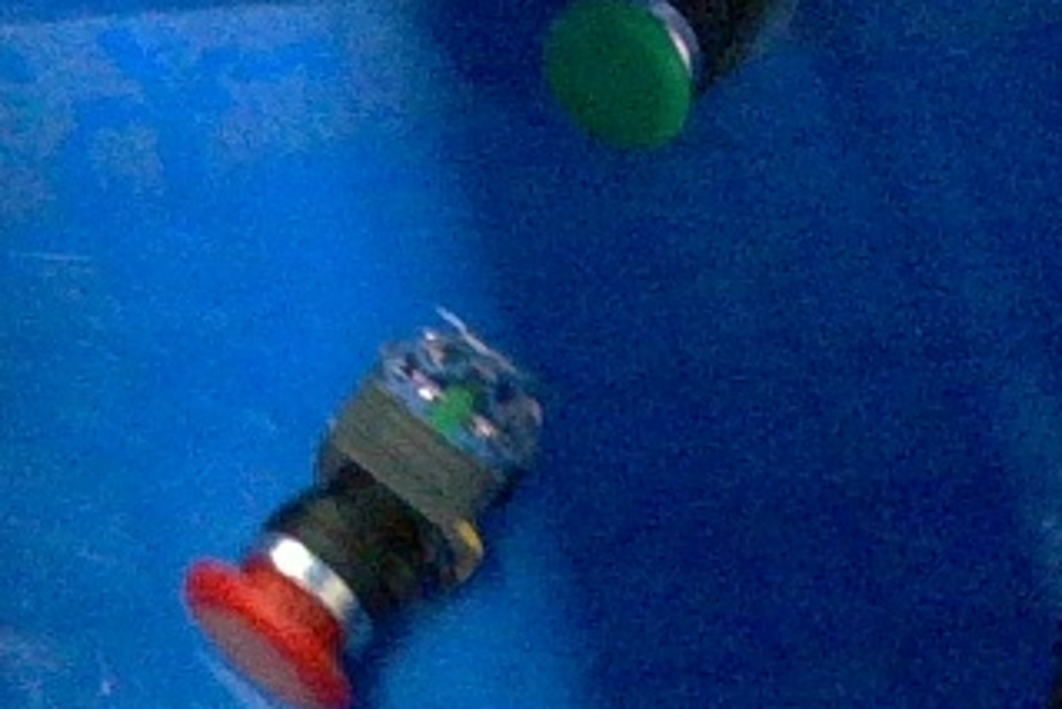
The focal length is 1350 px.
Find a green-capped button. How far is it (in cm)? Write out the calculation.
Location: (627, 71)
Edge pixels: (544, 73), (694, 73)
Span in pixels = 694 - 544 = 150 px
Physical span ≈ 3.3 cm
Depth = focal length × physical span / span in pixels = 1350 × 3.3 / 150 = 29.7 cm
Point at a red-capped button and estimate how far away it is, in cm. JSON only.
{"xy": [367, 520], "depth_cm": 23.9}
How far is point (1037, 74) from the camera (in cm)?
34.4
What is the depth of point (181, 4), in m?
0.325
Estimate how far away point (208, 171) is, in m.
0.309
